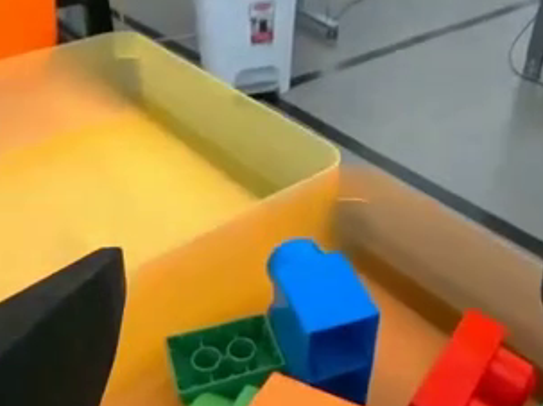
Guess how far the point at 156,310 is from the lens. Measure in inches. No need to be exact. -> The depth is 10 inches.
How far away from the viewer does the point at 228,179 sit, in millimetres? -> About 403 millimetres from the camera.
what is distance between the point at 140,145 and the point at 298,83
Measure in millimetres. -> Just about 2130 millimetres.
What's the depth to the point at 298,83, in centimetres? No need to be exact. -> Approximately 250 centimetres.
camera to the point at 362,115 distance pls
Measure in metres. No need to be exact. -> The camera is 2.26 metres from the point at 362,115.
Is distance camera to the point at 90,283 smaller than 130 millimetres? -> Yes
